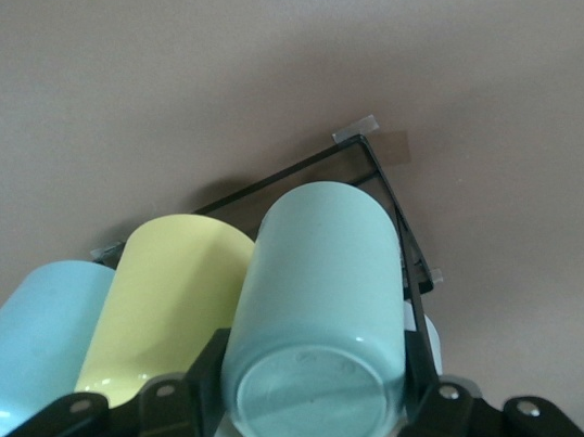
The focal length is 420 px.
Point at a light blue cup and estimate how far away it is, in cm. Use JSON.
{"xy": [315, 364], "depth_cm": 11.8}
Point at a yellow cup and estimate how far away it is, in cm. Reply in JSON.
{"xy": [175, 291], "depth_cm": 17.7}
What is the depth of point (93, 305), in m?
0.210
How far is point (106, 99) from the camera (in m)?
0.271
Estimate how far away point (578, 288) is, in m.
0.334
